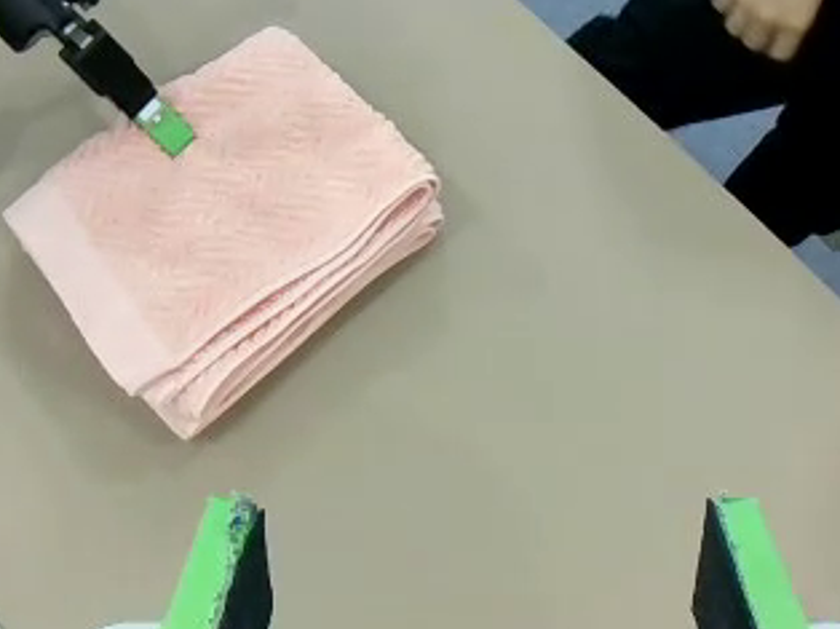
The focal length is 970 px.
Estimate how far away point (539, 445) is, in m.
0.624
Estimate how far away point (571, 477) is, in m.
0.616
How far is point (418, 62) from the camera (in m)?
0.746
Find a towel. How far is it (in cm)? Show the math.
Pixel: (201, 263)
Edges: (84, 335), (364, 103)
Apparent size = √((364 − 84)² + (335 − 103)²) = 364 px
Actual size ≈ 24.5 cm
Depth = focal length × actual size / apparent size = 970 × 24.5 / 364 = 65.3 cm
